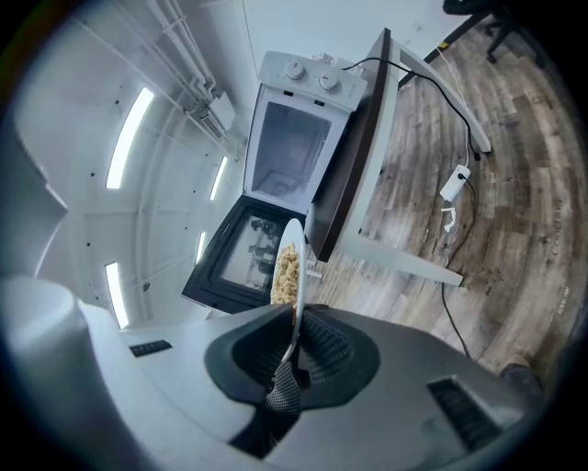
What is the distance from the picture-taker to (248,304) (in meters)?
0.263

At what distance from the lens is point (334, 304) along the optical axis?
1.418 metres

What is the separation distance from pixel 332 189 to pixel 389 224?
96.9cm

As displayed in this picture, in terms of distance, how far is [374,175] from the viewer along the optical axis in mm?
262

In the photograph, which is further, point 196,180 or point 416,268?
point 196,180

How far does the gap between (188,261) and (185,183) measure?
2515mm

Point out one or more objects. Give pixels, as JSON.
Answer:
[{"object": "plate", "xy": [290, 268]}]

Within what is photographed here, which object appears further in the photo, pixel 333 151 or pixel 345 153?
pixel 333 151

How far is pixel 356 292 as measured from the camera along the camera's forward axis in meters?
1.139

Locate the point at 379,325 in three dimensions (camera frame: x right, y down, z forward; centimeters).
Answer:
(4.7, 5.1, 6.2)

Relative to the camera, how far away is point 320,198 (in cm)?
40.5

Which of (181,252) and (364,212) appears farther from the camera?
(181,252)

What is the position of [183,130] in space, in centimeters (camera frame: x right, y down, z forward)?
(-227.9, -210.2, 198.6)

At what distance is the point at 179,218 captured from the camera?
117.40 inches

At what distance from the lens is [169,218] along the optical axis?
2.627m

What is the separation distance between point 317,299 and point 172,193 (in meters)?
3.658

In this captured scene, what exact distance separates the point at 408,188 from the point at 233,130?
431.0 cm

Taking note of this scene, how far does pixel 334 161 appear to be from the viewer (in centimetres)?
35.8
